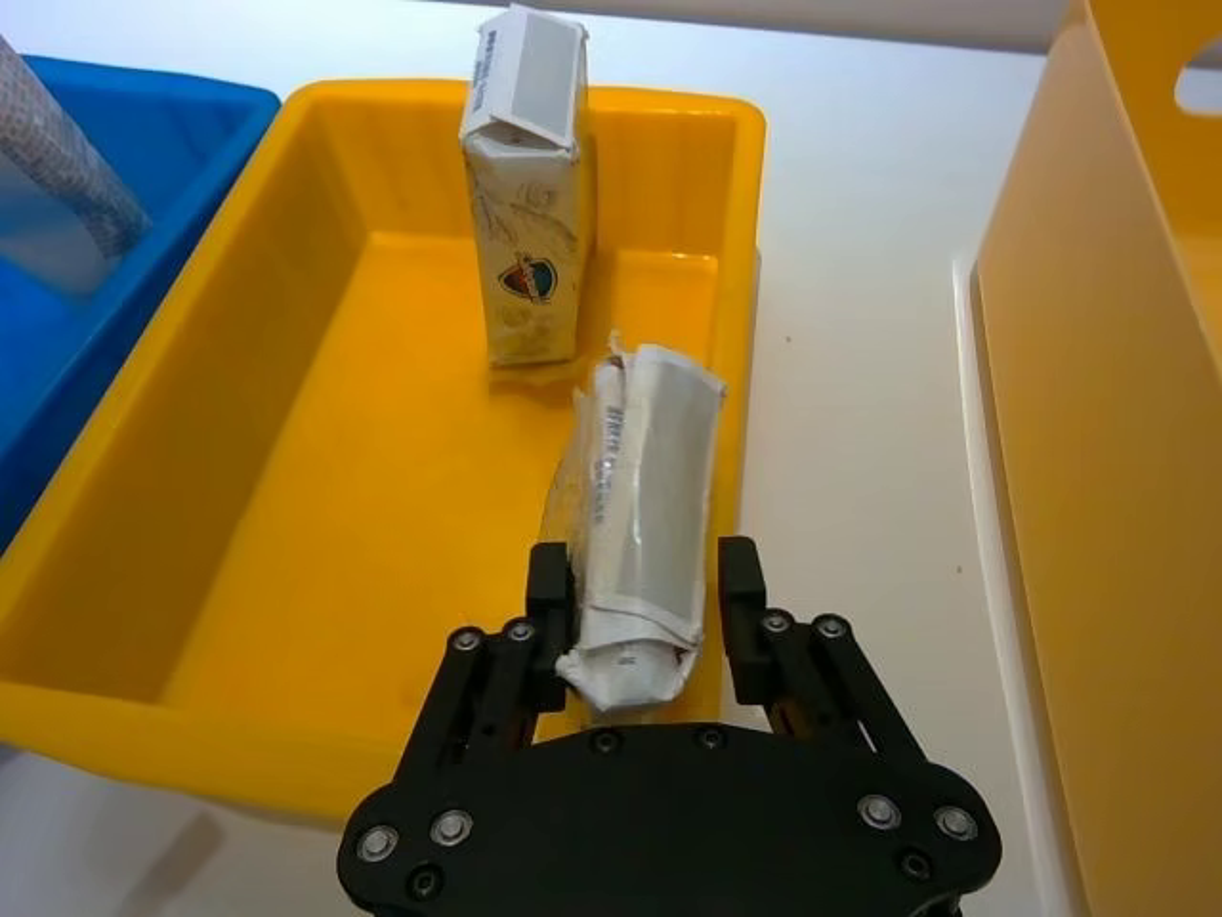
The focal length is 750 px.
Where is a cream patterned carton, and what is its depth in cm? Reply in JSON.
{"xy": [642, 490], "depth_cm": 13.4}
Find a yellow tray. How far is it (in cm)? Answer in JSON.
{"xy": [228, 518], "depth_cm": 25.4}
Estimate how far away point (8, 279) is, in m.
0.331
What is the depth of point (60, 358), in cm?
22.5
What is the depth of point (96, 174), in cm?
26.0
